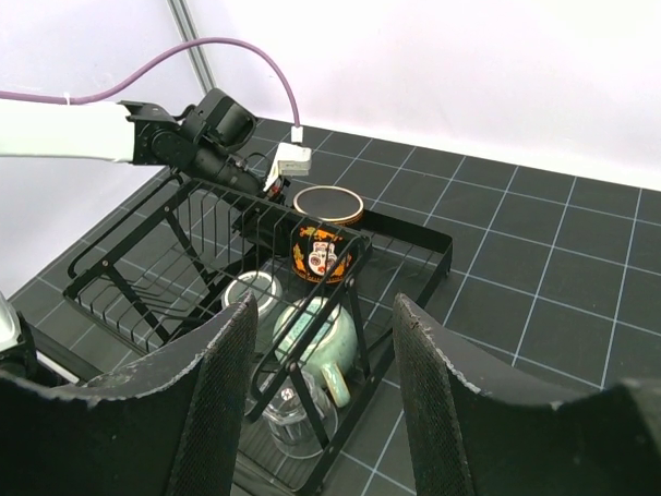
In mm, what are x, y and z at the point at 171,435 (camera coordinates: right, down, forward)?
(-25, 29, 66)

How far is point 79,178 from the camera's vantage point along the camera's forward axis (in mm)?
906

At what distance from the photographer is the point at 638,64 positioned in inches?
25.04

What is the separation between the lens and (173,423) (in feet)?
0.217

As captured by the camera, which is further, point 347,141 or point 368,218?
point 347,141

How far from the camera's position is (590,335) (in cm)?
57.6

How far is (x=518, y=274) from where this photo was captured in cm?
66.1

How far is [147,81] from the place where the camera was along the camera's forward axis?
0.984 meters

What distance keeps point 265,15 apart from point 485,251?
0.666m

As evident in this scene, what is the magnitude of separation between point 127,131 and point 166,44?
0.630 metres

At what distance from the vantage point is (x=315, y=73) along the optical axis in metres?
0.944

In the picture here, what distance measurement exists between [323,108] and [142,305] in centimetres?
65.4

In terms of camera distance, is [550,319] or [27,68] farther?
[27,68]

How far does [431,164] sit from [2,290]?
2.935 feet

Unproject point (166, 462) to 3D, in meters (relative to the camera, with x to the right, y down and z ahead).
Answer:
(-0.026, 0.033, 0.066)

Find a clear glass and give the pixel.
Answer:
[296,412]

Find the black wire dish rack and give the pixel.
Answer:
(423, 240)

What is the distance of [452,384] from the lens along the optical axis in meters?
0.075

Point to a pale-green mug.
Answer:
[321,336]

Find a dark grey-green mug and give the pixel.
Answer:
[239,289]
